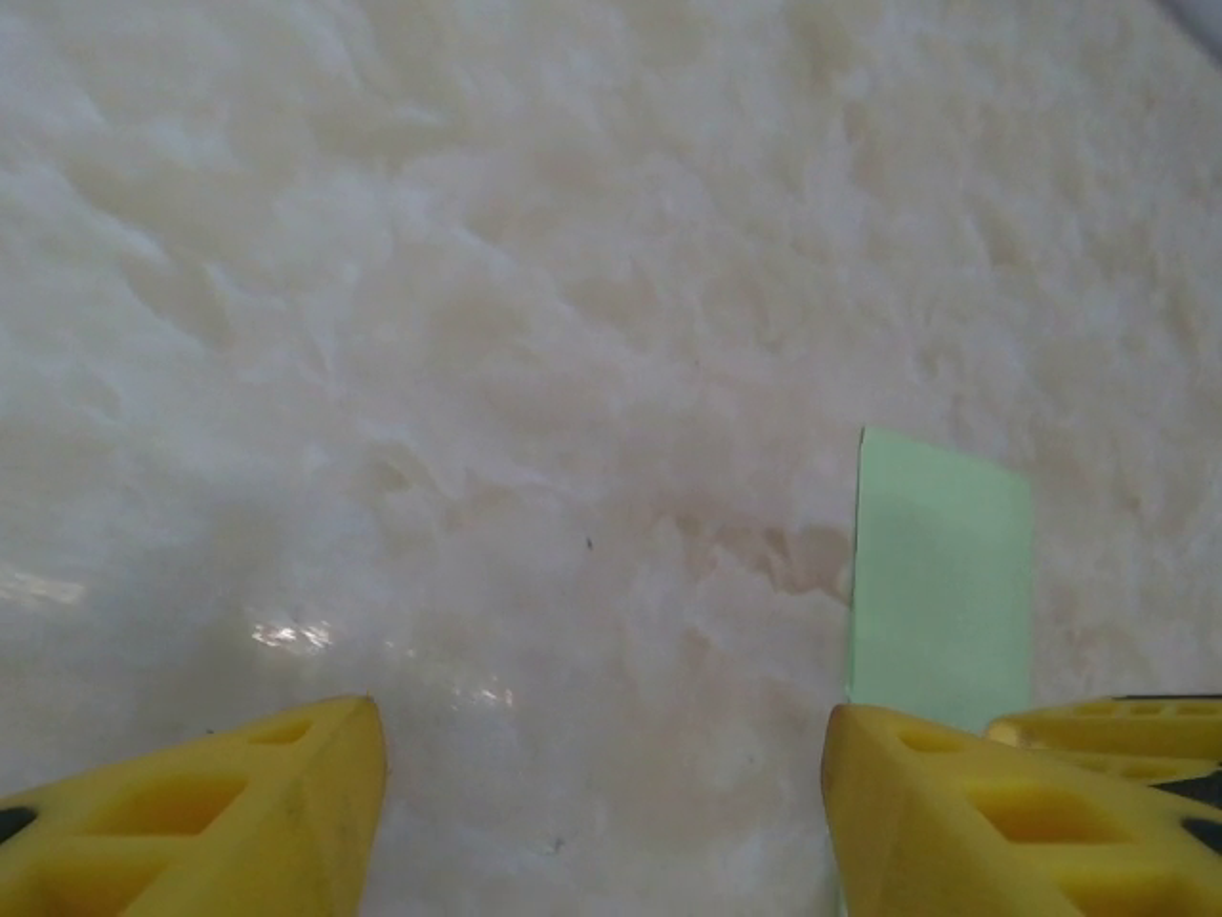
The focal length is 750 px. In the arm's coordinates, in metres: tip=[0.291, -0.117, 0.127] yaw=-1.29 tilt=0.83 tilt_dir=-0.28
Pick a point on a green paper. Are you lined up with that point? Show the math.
Green paper: at (940, 639)
Spot straight below the gripper: (376, 683)
Error right in the image ≈ 0.213 m
Error up in the image ≈ 0.012 m
Image right, in the arm's axes = (cos(yaw), sin(yaw)) = (cos(-1.29), sin(-1.29)) = (0.277, -0.961)
Image up, in the arm's axes = (-sin(yaw), cos(yaw)) = (0.961, 0.277)
Move = error right × image right + error up × image up = 0.213 × (0.277, -0.961) + 0.012 × (0.961, 0.277) = (0.071, -0.201) m
New position = tip + move = (0.291, -0.117) + (0.071, -0.201) = (0.362, -0.318) m
Distance to move = √(0.071² + (-0.201)²) = 0.213 m
Lined up (within 0.02 m)? 0.213 ≥ 0.02, so no
